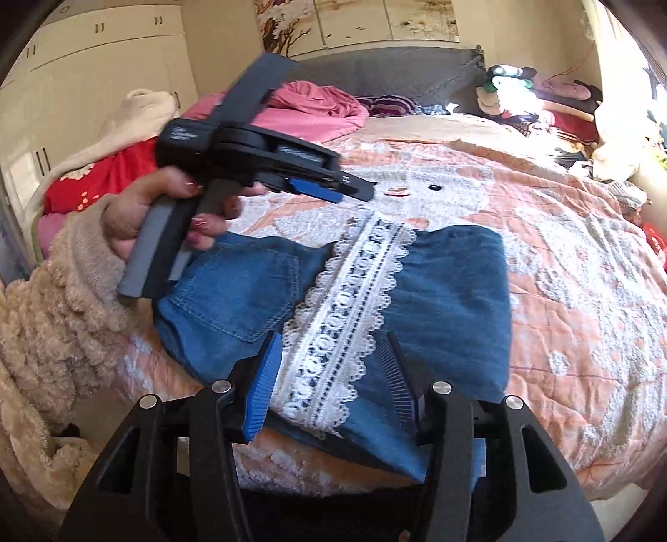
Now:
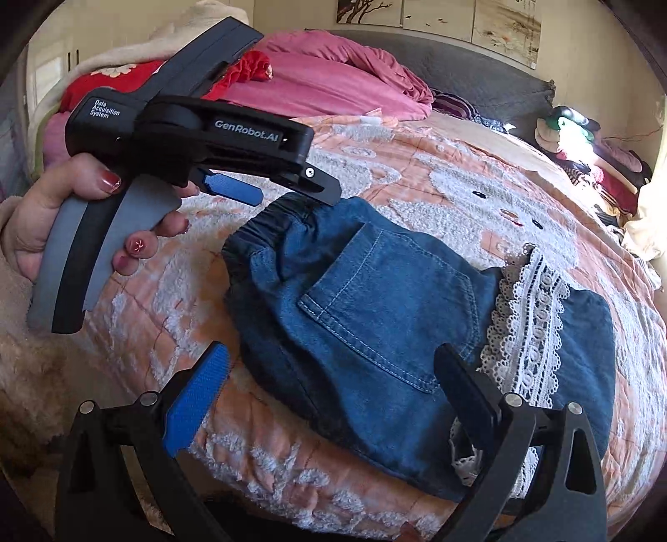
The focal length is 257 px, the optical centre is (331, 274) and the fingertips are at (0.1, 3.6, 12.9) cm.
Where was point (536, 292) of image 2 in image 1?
[361, 245]
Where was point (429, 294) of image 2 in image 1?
[260, 277]
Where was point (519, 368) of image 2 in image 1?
[319, 312]
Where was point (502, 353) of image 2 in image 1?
[307, 303]
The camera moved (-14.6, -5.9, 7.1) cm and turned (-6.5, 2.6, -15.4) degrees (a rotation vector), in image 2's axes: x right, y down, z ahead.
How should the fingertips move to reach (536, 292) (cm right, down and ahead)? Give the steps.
In image 1: (361, 245)
Lens distortion: too large to triangulate
Depth by eye ≈ 16.7 cm
Right of the camera ≈ 17.6 cm
Down from the camera ≈ 1.6 cm
From the fingertips = (right, down, depth) - fingertips = (17.6, 1.6, 16.7) - (0.1, 3.6, 12.9) = (17.5, -2.0, 3.8) cm
If I closed now, would that point be between the fingertips? no
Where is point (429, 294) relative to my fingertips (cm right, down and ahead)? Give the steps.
In image 1: (260, 277)
Lens distortion: small
Corrected for the turn = (260, 277) rotated by (6.5, -2.6, 15.4) degrees = (252, 227)
Shift in x = 252 - 429 = -177 px
Pixels from centre = 252 - 331 = -79 px
Depth = (focal length · move right - pixels from centre · move ahead) / shift = (257 · (-14.6) - (-79) · 7.1) / (-177) = (-3752.2 - (-560.9)) / (-177) = -3191.3 / (-177) = 18.0 cm
Right of the camera ≈ 7.3 cm
Down from the camera ≈ 1.5 cm
From the fingertips = (right, down, depth) - fingertips = (7.3, 1.5, 18.0) - (0.1, 3.6, 12.9) = (7.2, -2.1, 5.1) cm
If I closed now, would that point be between the fingertips? no
